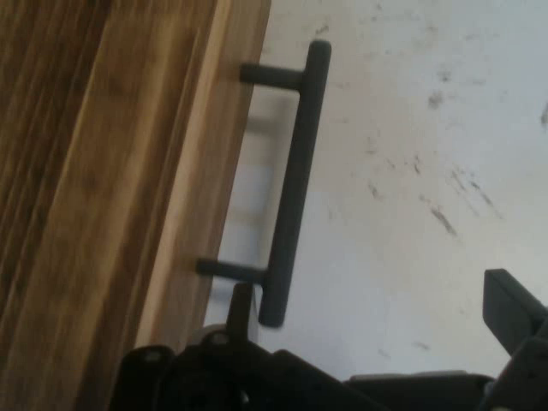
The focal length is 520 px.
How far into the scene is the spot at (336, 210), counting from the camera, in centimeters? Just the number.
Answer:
37.3
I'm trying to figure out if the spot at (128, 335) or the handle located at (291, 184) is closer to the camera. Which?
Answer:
spot at (128, 335)
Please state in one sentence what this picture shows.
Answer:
The picture shows a dark bar handle attached to a brown wooden panel, with parts of a black gripper visible at the bottom and a pale, marked surface behind them.
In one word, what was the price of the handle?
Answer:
Unknown
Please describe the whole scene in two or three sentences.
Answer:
A brown wooden piece with visible grain occupies the left side, and a dark cylindrical bar handle is mounted on its edge by two posts. Behind the handle is a pale surface with scattered dark scuffs and marks. Black gripper parts extend into view along the bottom and at the right edge.
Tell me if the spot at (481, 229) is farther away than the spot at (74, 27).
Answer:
Yes.
